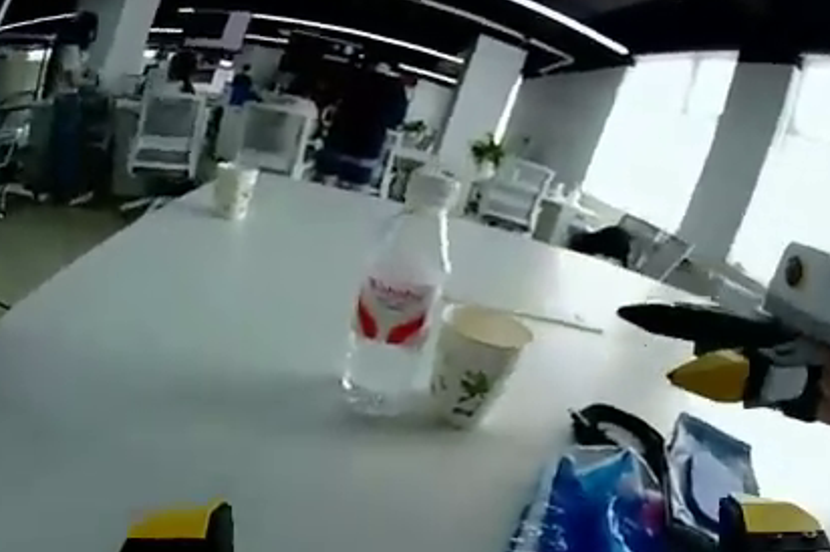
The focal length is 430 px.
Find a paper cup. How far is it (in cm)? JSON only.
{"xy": [472, 377], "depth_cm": 30.5}
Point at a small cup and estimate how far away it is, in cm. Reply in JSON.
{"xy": [234, 182], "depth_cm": 56.8}
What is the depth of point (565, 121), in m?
4.87
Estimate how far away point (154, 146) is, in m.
1.96
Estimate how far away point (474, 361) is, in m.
0.30
